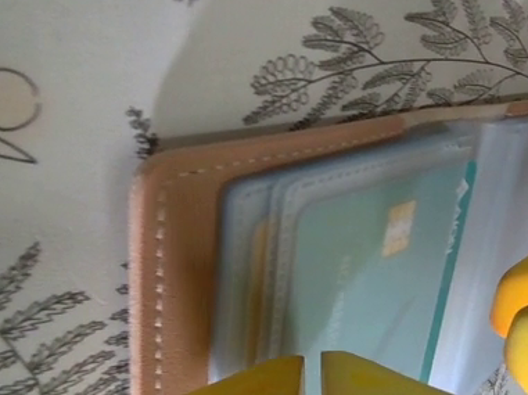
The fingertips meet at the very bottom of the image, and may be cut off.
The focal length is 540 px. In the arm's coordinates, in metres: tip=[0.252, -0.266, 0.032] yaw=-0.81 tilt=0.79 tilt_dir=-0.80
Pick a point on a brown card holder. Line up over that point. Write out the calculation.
Brown card holder: at (164, 265)
Going straight down, the gripper lands at: (284, 358)
Error right in the picture ≈ -0.018 m
Error up in the picture ≈ 0.027 m
Picture right, in the arm's axes = (cos(yaw), sin(yaw)) = (cos(-0.81), sin(-0.81)) = (0.689, -0.724)
Picture up, in the arm's axes = (-sin(yaw), cos(yaw)) = (0.724, 0.689)
Move = error right * picture right + error up * picture up = -0.018 * (0.689, -0.724) + 0.027 * (0.724, 0.689) = (0.007, 0.032) m
Goal = tip + move = (0.252, -0.266) + (0.007, 0.032) = (0.259, -0.234) m
Distance to move = sqrt(0.007^2 + 0.032^2) = 0.033 m
Lined up before the move (within 0.02 m)? 0.033 >= 0.02, so no
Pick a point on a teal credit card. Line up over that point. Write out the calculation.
Teal credit card: at (362, 265)
Going straight down, the gripper lands at: (284, 358)
Error right in the picture ≈ 0.021 m
Error up in the picture ≈ 0.010 m
Picture right, in the arm's axes = (cos(yaw), sin(yaw)) = (cos(-0.81), sin(-0.81)) = (0.689, -0.724)
Picture up, in the arm's axes = (-sin(yaw), cos(yaw)) = (0.724, 0.689)
Move = error right * picture right + error up * picture up = 0.021 * (0.689, -0.724) + 0.010 * (0.724, 0.689) = (0.022, -0.008) m
Goal = tip + move = (0.252, -0.266) + (0.022, -0.008) = (0.274, -0.274) m
Distance to move = sqrt(0.022^2 + (-0.008)^2) = 0.023 m
Lined up before the move (within 0.02 m)? 0.023 >= 0.02, so no
